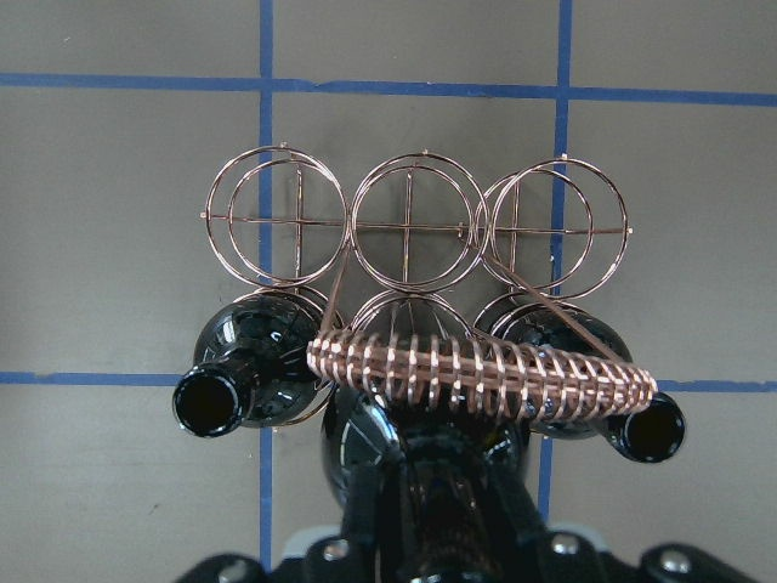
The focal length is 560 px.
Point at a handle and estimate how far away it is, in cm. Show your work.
Pixel: (486, 375)
Opposite edges: (308, 348), (650, 401)
Apparent size = √((650 - 308)² + (401 - 348)²) = 346 px
Actual size ≈ 9.4 cm
Distance from the camera = focal length · actual size / apparent size = 560 · 9.4 / 346 = 15.2 cm
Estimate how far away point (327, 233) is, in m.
0.456
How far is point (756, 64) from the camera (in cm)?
45.0
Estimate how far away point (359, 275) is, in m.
0.459
